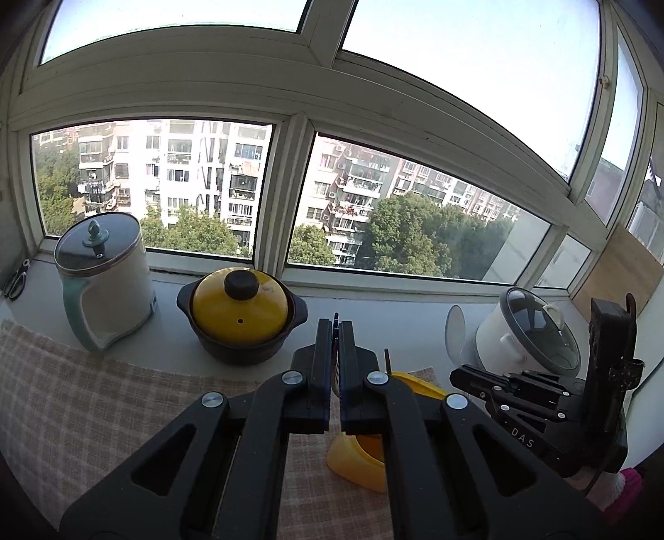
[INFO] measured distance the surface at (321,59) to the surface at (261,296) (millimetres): 350
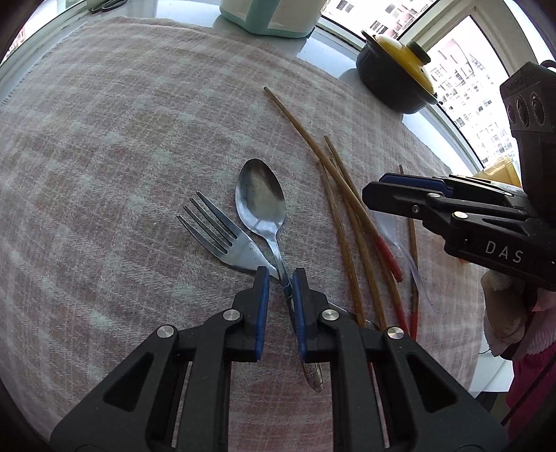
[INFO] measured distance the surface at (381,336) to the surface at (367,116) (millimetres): 261
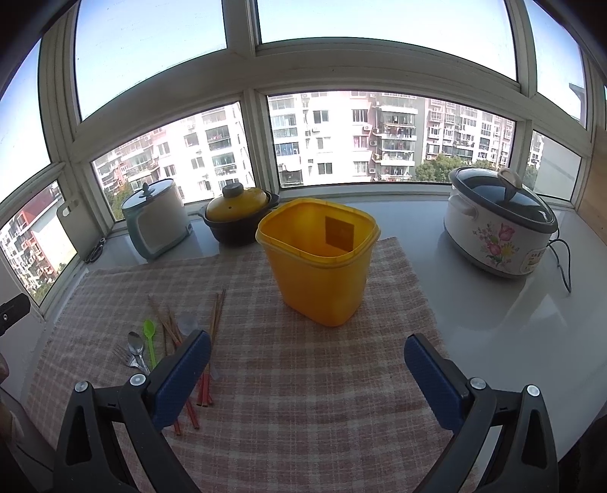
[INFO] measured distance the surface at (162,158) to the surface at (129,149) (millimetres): 141
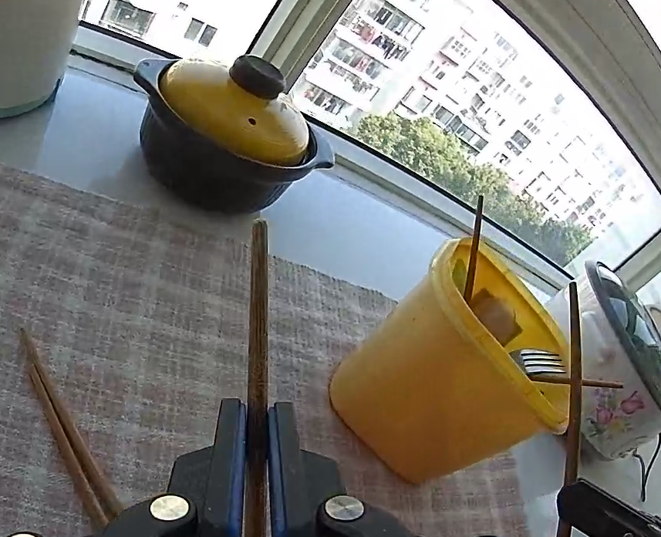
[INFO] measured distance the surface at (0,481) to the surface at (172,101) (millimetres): 302
